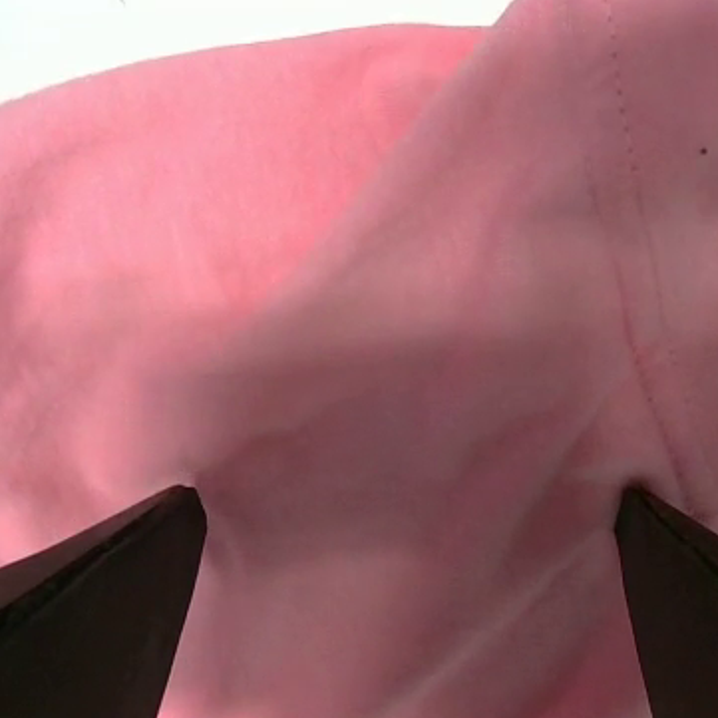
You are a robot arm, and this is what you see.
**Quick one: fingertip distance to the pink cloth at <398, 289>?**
4.3 cm

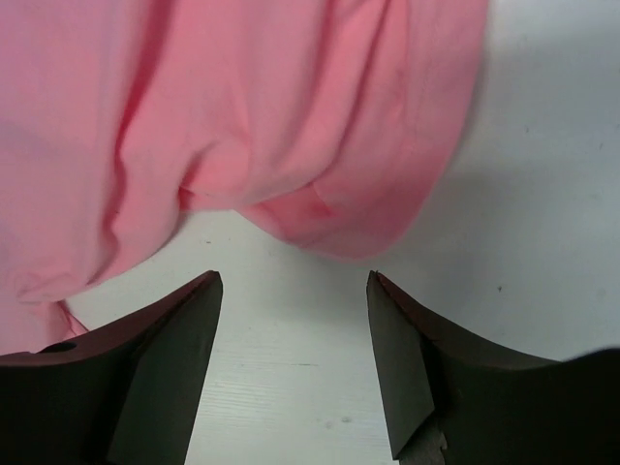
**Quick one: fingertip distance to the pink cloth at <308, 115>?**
7.1 cm

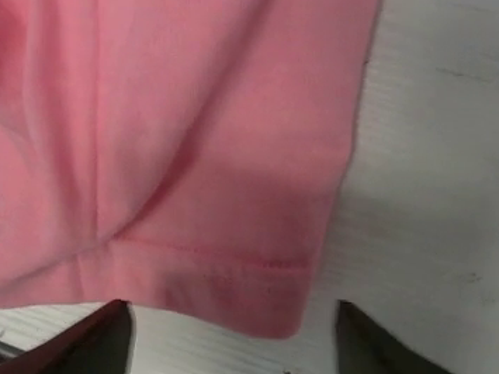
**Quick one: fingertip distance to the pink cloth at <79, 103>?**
6.8 cm

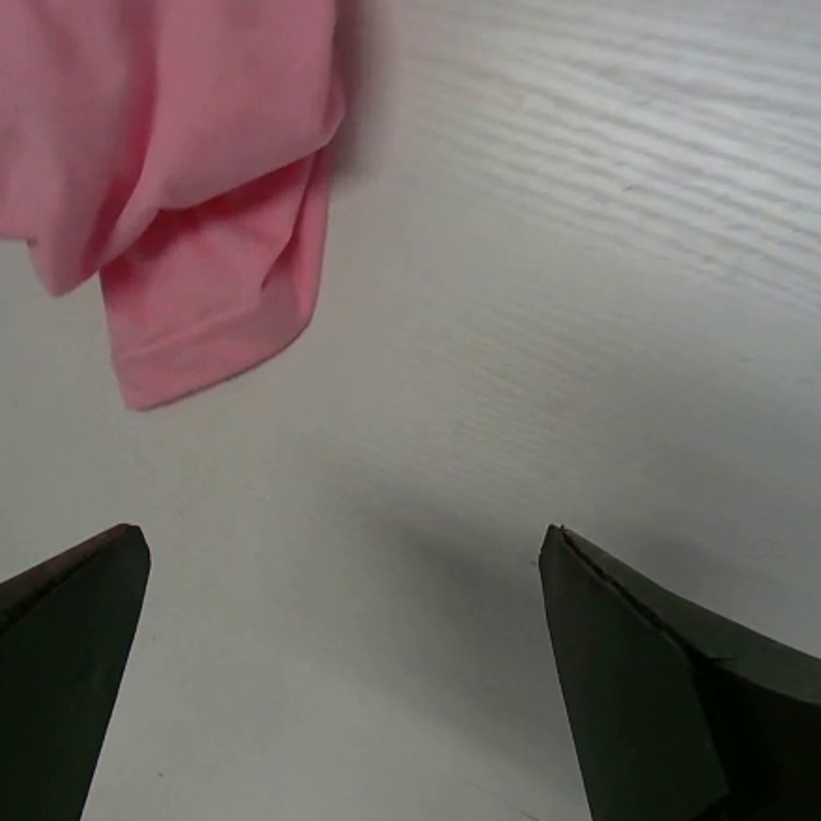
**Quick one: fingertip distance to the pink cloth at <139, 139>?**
15.0 cm

